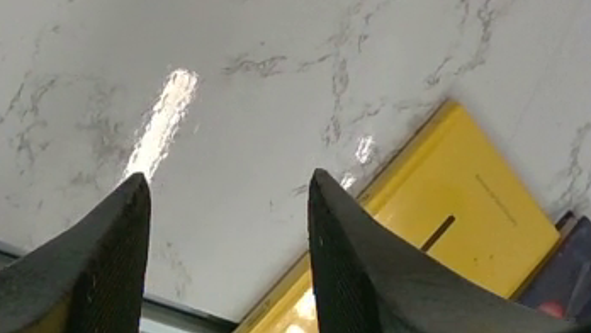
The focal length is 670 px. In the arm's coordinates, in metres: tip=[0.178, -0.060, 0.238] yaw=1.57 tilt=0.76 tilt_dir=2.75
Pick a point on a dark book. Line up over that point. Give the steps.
Dark book: pixel (583, 281)
Spot straight below the gripper: (85, 64)
Gap right in the picture ≈ 0.355 m
Gap up in the picture ≈ -0.179 m
Picture right, in the arm's axes = (cos(yaw), sin(yaw)) = (cos(1.57), sin(1.57)) = (0.001, 1.000)
Picture up, in the arm's axes = (-sin(yaw), cos(yaw)) = (-1.000, 0.001)
Move = gap right · picture right + gap up · picture up = 0.355 · (0.001, 1.000) + (-0.179) · (-1.000, 0.001) = (0.179, 0.355) m
Goal = tip + move = (0.178, -0.060) + (0.179, 0.355) = (0.357, 0.295) m
Distance to move = √(0.179² + 0.355²) = 0.398 m
Lined up before the move (within 0.02 m)? 0.398 ≥ 0.02, so no
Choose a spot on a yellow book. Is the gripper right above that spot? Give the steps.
Yellow book: pixel (450, 196)
Spot straight below the gripper: (85, 64)
Gap right in the picture ≈ 0.235 m
Gap up in the picture ≈ -0.100 m
Picture right, in the arm's axes = (cos(yaw), sin(yaw)) = (cos(1.57), sin(1.57)) = (0.001, 1.000)
Picture up, in the arm's axes = (-sin(yaw), cos(yaw)) = (-1.000, 0.001)
Move = gap right · picture right + gap up · picture up = 0.235 · (0.001, 1.000) + (-0.100) · (-1.000, 0.001) = (0.100, 0.235) m
Goal = tip + move = (0.178, -0.060) + (0.100, 0.235) = (0.278, 0.175) m
Distance to move = √(0.100² + 0.235²) = 0.255 m
Lined up (within 0.02 m)? 0.255 ≥ 0.02, so no
